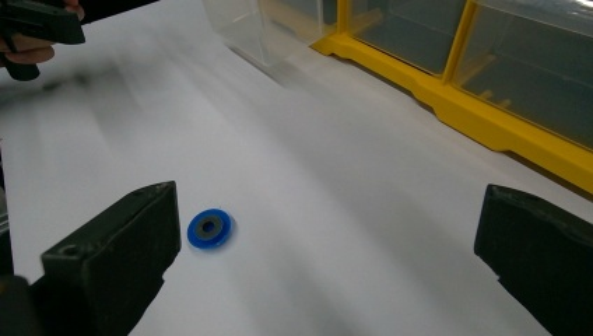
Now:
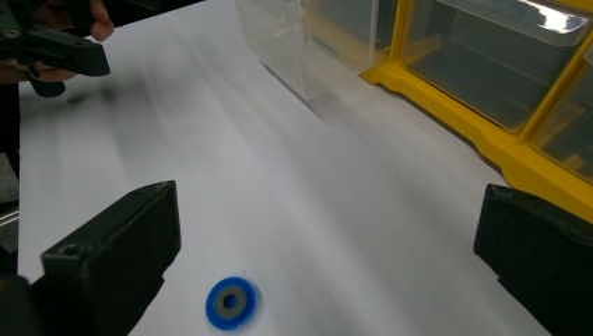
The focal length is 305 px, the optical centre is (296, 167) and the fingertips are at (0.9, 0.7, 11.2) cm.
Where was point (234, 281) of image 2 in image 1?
[212, 212]
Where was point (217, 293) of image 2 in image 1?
[197, 222]
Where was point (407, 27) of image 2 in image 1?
[349, 0]
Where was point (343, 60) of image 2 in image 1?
[299, 38]
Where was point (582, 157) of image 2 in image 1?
[492, 91]
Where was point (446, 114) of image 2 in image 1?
[387, 70]
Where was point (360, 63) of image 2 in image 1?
[312, 36]
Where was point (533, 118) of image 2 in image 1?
[448, 61]
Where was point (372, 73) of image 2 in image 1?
[324, 44]
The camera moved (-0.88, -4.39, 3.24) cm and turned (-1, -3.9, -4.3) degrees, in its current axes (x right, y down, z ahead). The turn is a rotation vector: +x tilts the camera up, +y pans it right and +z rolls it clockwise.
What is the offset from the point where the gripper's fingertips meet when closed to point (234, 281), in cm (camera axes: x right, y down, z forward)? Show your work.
Same point in image 1: (212, 212)
Lens distortion: small
Corrected for the turn = (212, 212) rotated by (1, 3.9, 4.3) degrees = (231, 200)
Disparity in y = 200 - 281 = -81 px
Pixels from centre = 200 - 167 = 33 px
Depth = (focal length × move down - pixels from centre × move ahead) / disparity = (305 × (-4.39) - 33 × 3.24) / (-81) = (-1338.95 - 106.92) / (-81) = -1445.87 / (-81) = 17.9 cm
Right of the camera = (x - centre x) × depth / focal length = (234 - 296) × 17.9 / 305 = -3.6 cm
Down from the camera = (y - centre y) × depth / focal length = (281 - 167) × 17.9 / 305 = 6.7 cm
From the fingertips = (right, down, depth) - fingertips = (-3.6, 6.7, 17.9) - (0.9, 0.7, 11.2) = (-4.5, 6.0, 6.7) cm
Between the fingers? no
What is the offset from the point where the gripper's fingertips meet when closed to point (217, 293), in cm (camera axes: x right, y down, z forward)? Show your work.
Same point in image 1: (197, 222)
Lens distortion: small
Corrected for the turn = (197, 222) rotated by (1, 3.9, 4.3) degrees = (216, 209)
Disparity in y = 209 - 293 = -84 px
Pixels from centre = 209 - 167 = 42 px
Depth = (focal length × move down - pixels from centre × move ahead) / disparity = (305 × (-4.39) - 42 × 3.24) / (-84) = (-1338.95 - 136.08) / (-84) = -1475.03 / (-84) = 17.6 cm
Right of the camera = (x - centre x) × depth / focal length = (217 - 296) × 17.6 / 305 = -4.6 cm
Down from the camera = (y - centre y) × depth / focal length = (293 - 167) × 17.6 / 305 = 7.3 cm
From the fingertips = (right, down, depth) - fingertips = (-4.6, 7.3, 17.6) - (0.9, 0.7, 11.2) = (-5.5, 6.6, 6.4) cm
Between the fingers? no
